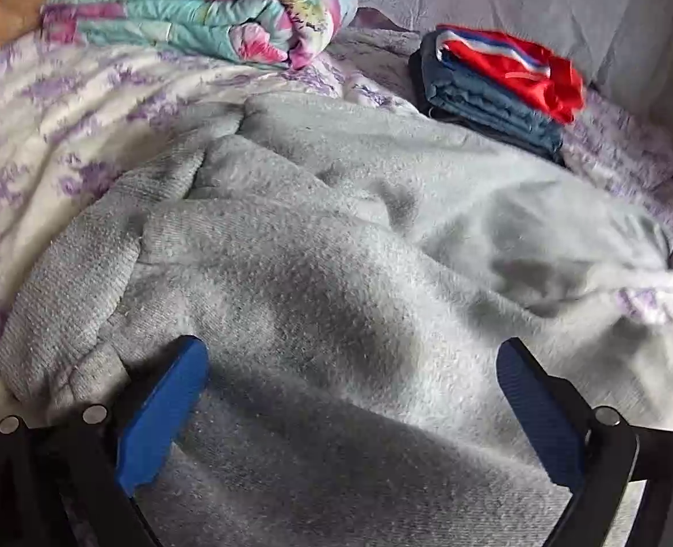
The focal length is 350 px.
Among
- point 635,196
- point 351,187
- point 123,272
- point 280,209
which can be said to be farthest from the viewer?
point 635,196

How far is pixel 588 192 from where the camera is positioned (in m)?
0.37

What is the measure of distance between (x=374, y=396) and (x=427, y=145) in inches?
7.01

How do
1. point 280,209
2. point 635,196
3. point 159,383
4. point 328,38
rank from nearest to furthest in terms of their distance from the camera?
point 159,383 → point 280,209 → point 328,38 → point 635,196

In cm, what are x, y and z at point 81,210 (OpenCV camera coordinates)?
(-13.1, -2.9, 14.4)

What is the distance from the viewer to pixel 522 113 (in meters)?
0.39

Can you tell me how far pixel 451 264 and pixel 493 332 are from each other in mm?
62

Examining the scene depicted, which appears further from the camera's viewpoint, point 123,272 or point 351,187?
point 351,187

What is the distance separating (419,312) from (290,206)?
6.2cm

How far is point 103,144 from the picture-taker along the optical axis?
184 mm

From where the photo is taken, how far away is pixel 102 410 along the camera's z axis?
0.07 m

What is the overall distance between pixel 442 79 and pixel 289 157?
12.73 inches

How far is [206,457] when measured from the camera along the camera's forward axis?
0.321 ft

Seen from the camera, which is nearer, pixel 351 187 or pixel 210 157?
pixel 210 157

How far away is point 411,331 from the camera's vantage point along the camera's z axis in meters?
0.12

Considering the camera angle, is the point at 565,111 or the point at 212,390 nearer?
the point at 212,390

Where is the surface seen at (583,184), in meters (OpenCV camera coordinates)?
(0.329, -0.112, 0.376)

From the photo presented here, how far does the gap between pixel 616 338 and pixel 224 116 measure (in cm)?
25.7

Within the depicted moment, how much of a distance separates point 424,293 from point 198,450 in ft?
0.34

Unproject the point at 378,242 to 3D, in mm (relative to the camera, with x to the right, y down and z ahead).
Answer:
(16, -12, 131)

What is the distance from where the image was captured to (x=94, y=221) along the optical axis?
110 mm

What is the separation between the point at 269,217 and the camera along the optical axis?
121 mm

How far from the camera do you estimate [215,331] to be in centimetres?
11.2
